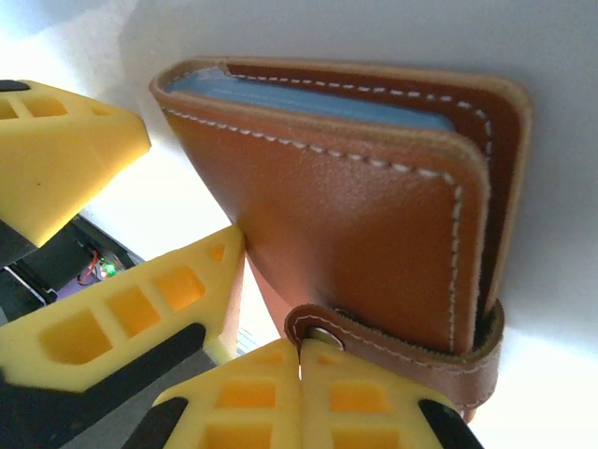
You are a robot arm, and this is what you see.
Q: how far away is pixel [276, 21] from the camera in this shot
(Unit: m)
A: Somewhere near 0.063 meters.
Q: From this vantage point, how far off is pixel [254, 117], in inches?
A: 2.5 inches.
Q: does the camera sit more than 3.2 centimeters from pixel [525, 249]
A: Yes.
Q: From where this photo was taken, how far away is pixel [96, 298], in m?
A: Roughly 0.077 meters from the viewpoint.
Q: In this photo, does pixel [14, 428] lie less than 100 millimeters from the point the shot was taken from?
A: Yes.
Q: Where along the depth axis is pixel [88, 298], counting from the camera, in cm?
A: 7.6 centimeters.
